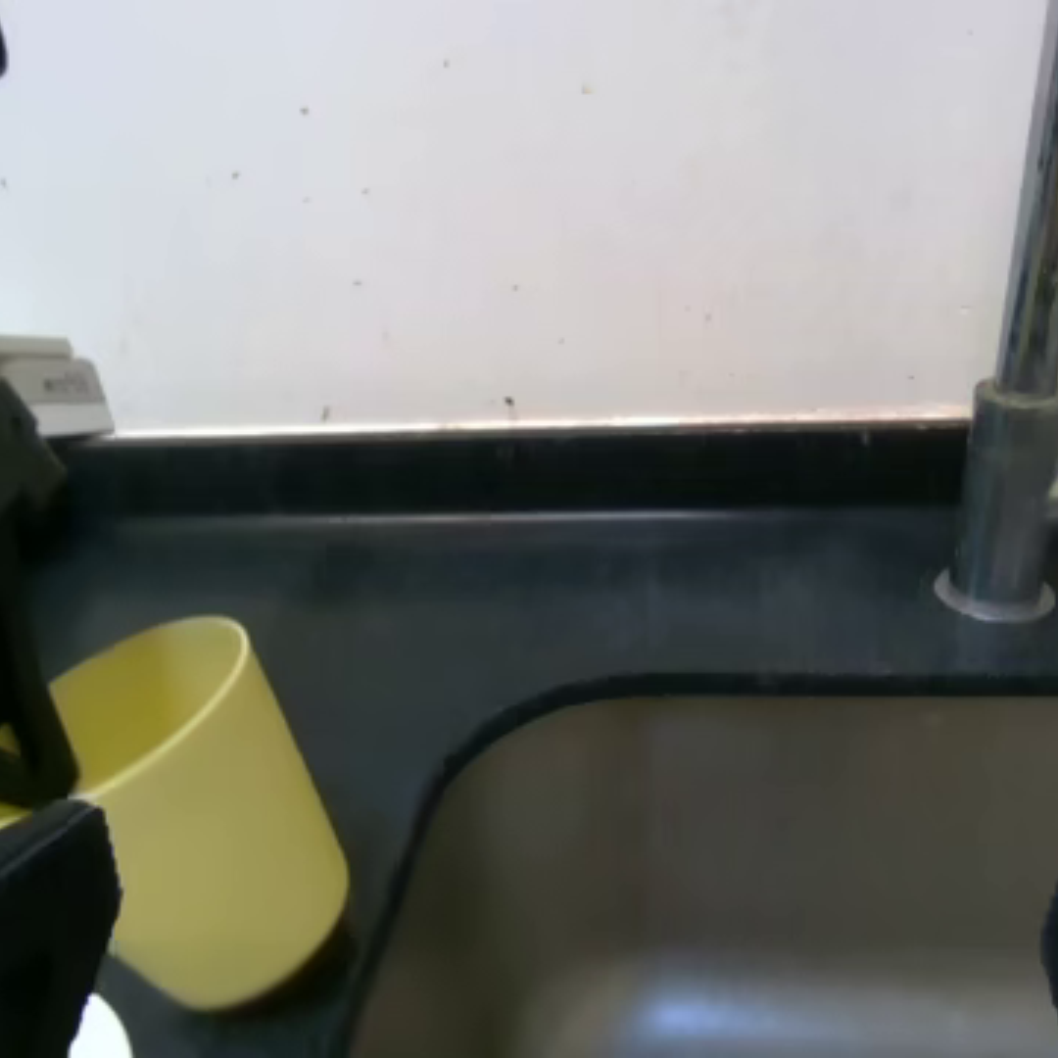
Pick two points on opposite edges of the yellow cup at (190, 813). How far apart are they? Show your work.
Physical span ≈ 10.4 cm
Edge pixels: (120, 641), (263, 989)
Span in pixels = sqrt((263 - 120)^2 + (989 - 641)^2) = 376 px
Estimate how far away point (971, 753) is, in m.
0.385
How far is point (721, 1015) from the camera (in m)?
0.422
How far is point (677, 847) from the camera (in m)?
0.413
